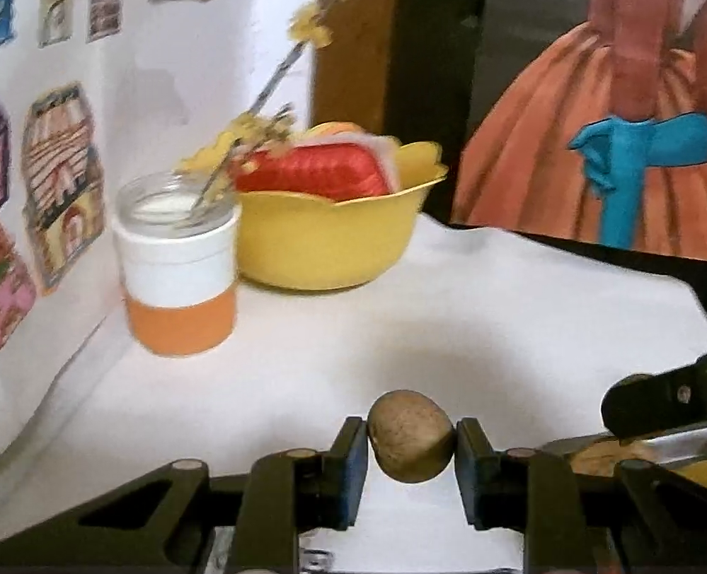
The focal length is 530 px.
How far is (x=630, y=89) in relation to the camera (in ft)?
2.183

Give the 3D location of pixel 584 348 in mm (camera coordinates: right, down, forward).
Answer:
(181, 48, 382)

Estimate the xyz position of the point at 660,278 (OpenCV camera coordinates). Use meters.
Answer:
(0.333, -0.012, 0.503)

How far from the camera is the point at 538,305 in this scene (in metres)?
0.436

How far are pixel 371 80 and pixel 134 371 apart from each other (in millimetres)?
367

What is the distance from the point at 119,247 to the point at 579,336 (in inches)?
13.76

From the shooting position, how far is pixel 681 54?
623 millimetres

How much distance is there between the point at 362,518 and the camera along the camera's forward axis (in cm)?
24.4

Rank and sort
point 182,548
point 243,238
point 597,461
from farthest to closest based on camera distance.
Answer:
point 243,238
point 597,461
point 182,548

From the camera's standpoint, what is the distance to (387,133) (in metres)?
0.550

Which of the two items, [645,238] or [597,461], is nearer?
[597,461]

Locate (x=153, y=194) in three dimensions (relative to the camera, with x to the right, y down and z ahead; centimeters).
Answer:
(-13.2, -6.1, 32.5)

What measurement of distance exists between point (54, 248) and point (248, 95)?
33.7cm

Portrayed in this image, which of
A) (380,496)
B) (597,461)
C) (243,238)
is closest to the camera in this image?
(597,461)

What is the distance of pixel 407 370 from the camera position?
0.351 metres

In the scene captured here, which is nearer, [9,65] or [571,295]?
[9,65]

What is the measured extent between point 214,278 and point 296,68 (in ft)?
0.983

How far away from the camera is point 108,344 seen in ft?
1.095

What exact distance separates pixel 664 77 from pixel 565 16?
0.595 feet

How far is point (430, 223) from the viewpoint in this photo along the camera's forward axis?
0.568 metres

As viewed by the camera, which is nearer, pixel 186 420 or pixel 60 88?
pixel 60 88

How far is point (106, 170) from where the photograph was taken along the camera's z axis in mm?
302

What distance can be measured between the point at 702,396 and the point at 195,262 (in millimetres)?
275
